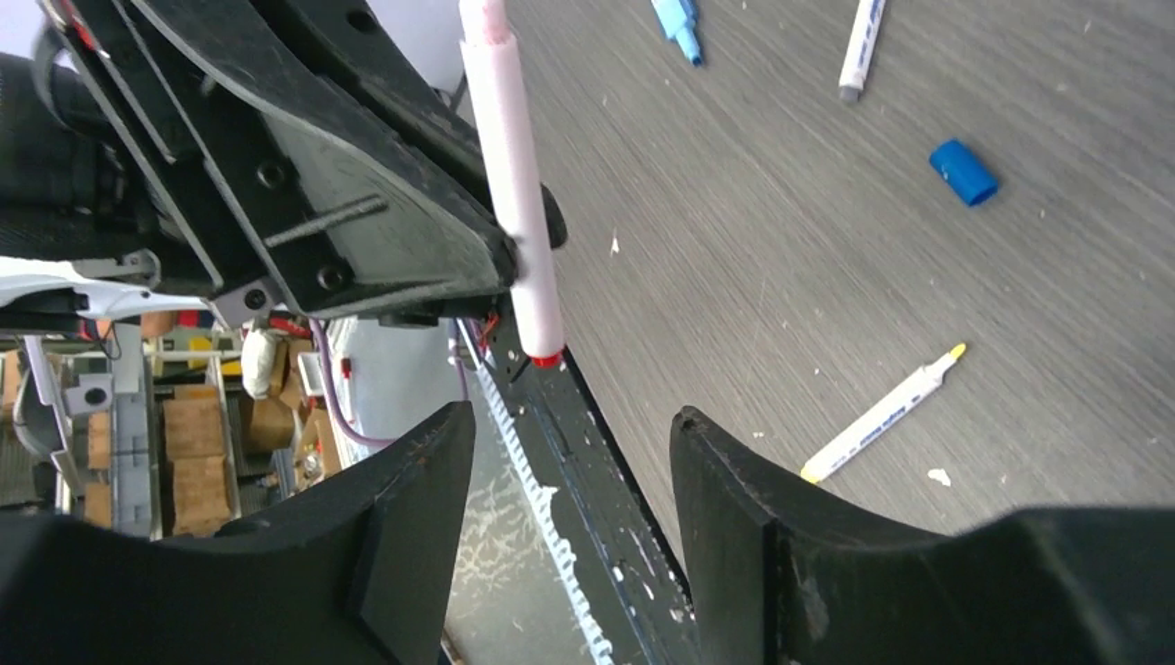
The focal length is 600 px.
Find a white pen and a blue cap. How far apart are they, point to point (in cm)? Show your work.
White pen: pixel (923, 381), depth ~ 29.7 cm
Blue cap: pixel (956, 162), depth ~ 27.7 cm
Gap in the image plane ~ 10.4 cm
Depth gap = 29.7 - 27.7 = 2.0 cm
Total distance = sqrt(gap in the image plane**2 + depth gap**2) = sqrt(10.4**2 + 2.0**2) = 10.6 cm
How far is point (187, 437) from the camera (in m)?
3.60
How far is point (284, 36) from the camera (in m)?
0.14
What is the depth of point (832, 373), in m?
0.34
